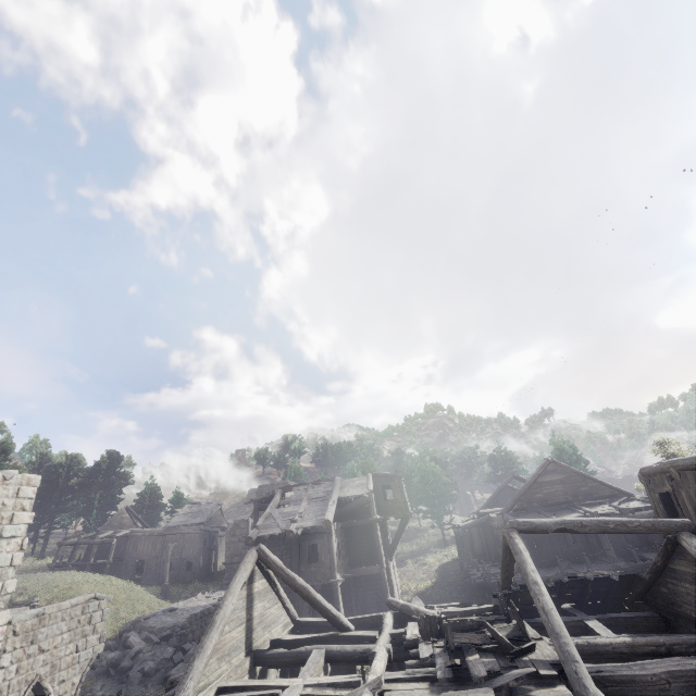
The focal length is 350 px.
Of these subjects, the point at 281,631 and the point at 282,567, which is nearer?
the point at 282,567

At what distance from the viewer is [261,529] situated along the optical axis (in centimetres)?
2155

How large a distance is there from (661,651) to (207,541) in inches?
1825

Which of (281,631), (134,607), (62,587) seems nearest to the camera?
(281,631)

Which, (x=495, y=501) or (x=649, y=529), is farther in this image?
(x=495, y=501)

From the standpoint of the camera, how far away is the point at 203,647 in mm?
9484

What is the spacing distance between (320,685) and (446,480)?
3503cm

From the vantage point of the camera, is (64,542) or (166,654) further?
(64,542)

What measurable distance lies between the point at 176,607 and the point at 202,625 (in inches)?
147

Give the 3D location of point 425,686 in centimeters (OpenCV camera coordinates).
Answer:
(191, 834, 856)

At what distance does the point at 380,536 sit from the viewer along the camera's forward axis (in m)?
22.6

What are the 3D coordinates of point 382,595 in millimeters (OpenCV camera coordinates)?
(2253, 16274, 22891)

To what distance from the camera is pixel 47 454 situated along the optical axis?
64.6m

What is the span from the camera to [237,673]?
10.6 m

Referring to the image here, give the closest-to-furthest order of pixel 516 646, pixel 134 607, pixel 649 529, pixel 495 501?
pixel 516 646 → pixel 649 529 → pixel 134 607 → pixel 495 501

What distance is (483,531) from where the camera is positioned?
29.0 m

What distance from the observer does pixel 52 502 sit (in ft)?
179

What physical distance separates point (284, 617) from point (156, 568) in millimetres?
36902

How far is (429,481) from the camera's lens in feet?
134

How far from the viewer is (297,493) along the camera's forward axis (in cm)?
2577

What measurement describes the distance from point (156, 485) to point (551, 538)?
3241 inches

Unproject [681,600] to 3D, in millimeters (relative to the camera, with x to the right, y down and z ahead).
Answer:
(10222, 7754, 10672)

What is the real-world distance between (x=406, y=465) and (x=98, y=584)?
141ft
